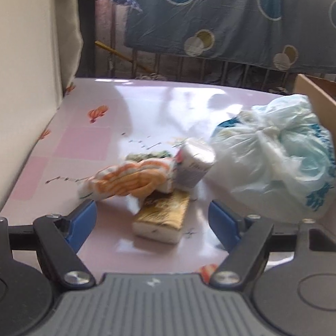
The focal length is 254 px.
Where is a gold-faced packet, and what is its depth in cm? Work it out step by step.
Location: (163, 213)
Opposite edges: (139, 209), (184, 219)
Span in the image = √((184 − 139)² + (219 − 209)²) = 46 px
Real span ≈ 5.5 cm
Depth = focal length × real span ÷ span in the image = 254 × 5.5 ÷ 46 = 30.4 cm
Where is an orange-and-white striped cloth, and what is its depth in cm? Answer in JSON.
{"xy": [129, 181], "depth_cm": 30.1}
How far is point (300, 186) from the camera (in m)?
0.282
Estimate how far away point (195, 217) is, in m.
0.328
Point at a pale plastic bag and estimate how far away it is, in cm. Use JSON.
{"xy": [272, 151], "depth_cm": 31.6}
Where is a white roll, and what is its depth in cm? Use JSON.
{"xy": [192, 163], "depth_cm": 32.2}
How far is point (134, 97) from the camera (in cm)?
59.2
